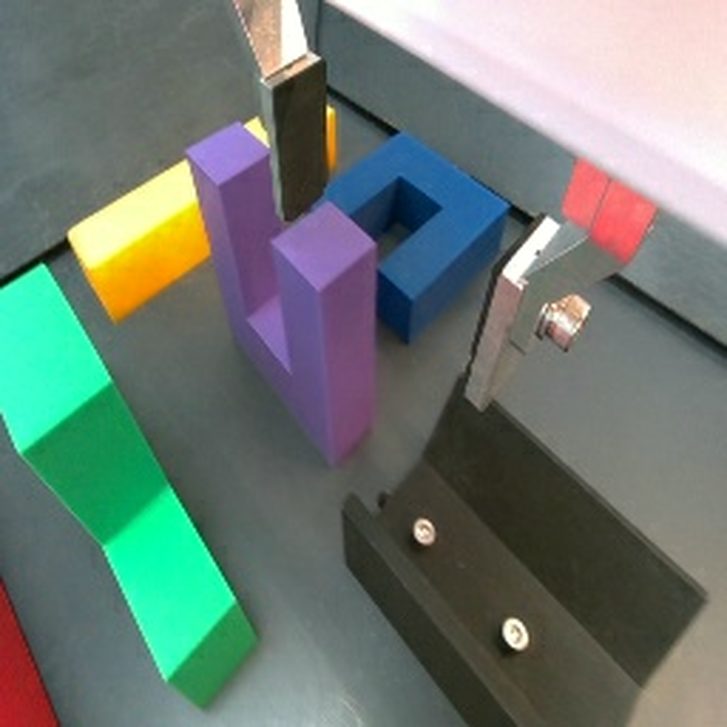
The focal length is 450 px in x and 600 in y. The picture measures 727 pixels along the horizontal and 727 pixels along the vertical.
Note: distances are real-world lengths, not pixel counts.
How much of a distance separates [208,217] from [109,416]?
0.101 m

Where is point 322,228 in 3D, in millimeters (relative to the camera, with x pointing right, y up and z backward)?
(-13, 42, -180)

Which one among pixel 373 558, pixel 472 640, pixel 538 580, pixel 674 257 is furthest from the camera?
pixel 674 257

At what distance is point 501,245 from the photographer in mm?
324

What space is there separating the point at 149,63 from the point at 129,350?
0.187m

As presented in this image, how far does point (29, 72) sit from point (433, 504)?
1.146 ft

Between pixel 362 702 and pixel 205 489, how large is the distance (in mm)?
111

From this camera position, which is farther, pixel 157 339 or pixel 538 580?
pixel 157 339

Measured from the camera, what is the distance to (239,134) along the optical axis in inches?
8.45

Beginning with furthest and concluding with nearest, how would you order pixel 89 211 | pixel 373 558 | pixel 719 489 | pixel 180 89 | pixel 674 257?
1. pixel 180 89
2. pixel 89 211
3. pixel 674 257
4. pixel 719 489
5. pixel 373 558

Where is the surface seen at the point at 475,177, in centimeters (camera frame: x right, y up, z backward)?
(9.7, 11.4, -35.7)

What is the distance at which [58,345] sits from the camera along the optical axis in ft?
0.497

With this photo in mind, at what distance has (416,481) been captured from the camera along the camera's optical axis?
229mm

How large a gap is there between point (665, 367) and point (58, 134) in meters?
0.427

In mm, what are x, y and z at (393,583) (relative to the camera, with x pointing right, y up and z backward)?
(15, -63, -173)

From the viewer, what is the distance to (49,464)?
0.141m

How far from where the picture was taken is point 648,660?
180mm

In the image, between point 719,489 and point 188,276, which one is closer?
point 719,489

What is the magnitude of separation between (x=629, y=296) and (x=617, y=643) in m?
0.182

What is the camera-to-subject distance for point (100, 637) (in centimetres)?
20.1

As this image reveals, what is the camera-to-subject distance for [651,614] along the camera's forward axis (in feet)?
0.589

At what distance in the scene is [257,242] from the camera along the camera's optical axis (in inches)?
8.90

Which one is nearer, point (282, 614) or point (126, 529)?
point (126, 529)
